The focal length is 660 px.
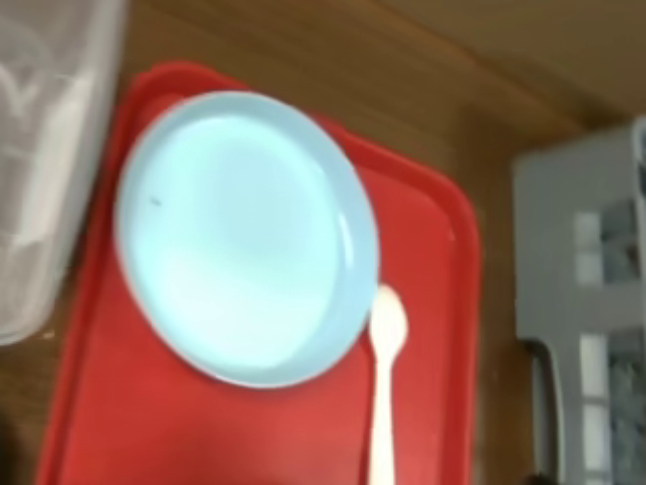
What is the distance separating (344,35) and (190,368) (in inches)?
11.11

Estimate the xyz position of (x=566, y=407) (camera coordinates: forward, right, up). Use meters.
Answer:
(0.510, 0.176, -0.122)

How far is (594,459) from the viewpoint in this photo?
1.603ft

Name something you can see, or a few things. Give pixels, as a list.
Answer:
- clear bin [45, 93]

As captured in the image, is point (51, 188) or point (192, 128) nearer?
point (51, 188)

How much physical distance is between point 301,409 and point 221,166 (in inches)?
6.39

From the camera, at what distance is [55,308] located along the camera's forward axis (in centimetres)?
33.3

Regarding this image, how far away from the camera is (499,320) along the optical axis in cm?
54.6

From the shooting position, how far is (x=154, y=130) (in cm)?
37.9

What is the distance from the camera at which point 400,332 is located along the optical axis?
47.1cm

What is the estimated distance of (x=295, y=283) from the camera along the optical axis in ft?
1.41

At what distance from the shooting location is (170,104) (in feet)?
1.33

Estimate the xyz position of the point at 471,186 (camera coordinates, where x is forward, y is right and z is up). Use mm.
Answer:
(561, 117, 44)

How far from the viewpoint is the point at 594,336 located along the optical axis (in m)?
0.51

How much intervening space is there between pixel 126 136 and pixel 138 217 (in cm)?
5.0

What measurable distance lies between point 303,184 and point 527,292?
0.22 metres

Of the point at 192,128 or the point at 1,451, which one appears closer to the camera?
the point at 1,451

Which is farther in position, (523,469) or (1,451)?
(523,469)
